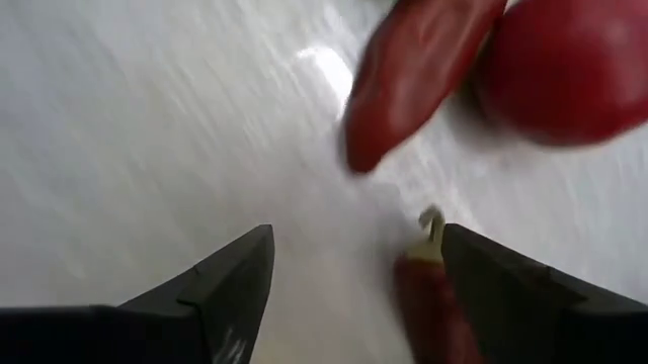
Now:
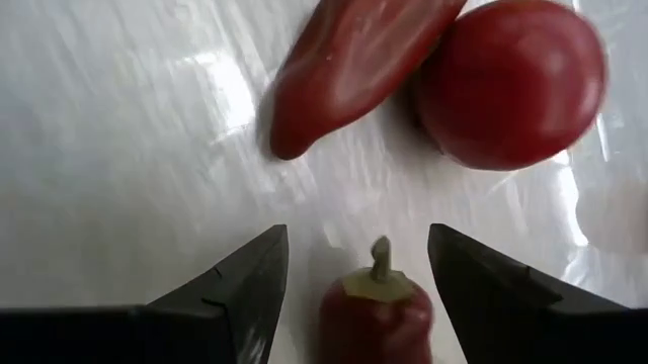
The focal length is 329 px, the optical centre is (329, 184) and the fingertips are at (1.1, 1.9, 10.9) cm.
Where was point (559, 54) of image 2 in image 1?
[620, 20]
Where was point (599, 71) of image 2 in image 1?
out of view
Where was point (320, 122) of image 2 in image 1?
[385, 140]
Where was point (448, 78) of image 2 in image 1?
[502, 72]
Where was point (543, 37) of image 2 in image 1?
[596, 9]
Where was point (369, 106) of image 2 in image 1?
[425, 117]
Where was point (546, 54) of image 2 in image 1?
[602, 25]
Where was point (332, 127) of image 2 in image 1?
[396, 142]
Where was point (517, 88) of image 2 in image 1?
[575, 67]
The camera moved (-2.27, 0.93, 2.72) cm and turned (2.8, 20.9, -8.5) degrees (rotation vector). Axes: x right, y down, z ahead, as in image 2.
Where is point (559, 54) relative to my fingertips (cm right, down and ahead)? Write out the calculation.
Same point in image 1: (620, 20)
Lens distortion: small
With the camera's turn undone = (620, 20) rotated by (-2.8, -20.9, 8.5) degrees = (464, 98)
Shift in x = 464 - 559 = -95 px
Pixels from centre = 464 - 329 = 135 px
Depth = (focal length * move right - pixels from centre * move ahead) / shift = (329 * (-2.27) - 135 * 2.72) / (-95) = (-746.83 - 367.2) / (-95) = -1114.03 / (-95) = 11.7 cm
Right of the camera = (x - centre x) * depth / focal length = (559 - 329) * 11.7 / 329 = 8.2 cm
Down from the camera = (y - centre y) * depth / focal length = (54 - 184) * 11.7 / 329 = -4.6 cm
From the fingertips = (right, down, depth) - fingertips = (8.2, -4.6, 11.7) - (1.1, 1.9, 10.9) = (7.1, -6.5, 0.8) cm
If I closed now, would that point be between the fingertips? no
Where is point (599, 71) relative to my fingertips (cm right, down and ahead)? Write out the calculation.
Same point in image 1: out of view, so can't triangulate
Estimated depth ≈ 12.2 cm
Right of the camera ≈ 10.2 cm
Down from the camera ≈ -4.3 cm
From the fingertips = (right, down, depth) - fingertips = (10.2, -4.3, 12.2) - (1.1, 1.9, 10.9) = (9.1, -6.2, 1.3) cm
If I closed now, would that point be between the fingertips? no
